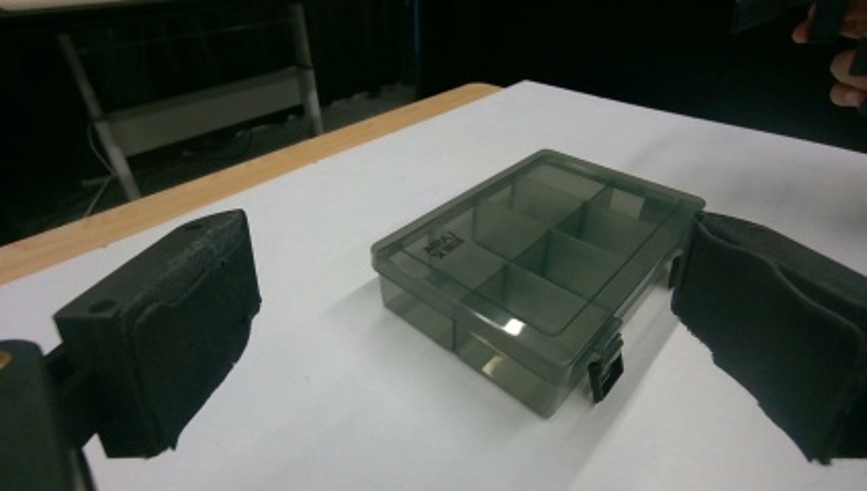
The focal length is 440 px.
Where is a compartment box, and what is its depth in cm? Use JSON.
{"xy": [518, 271], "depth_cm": 25.2}
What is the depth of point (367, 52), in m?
2.295
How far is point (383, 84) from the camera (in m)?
2.472
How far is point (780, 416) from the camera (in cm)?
6.6
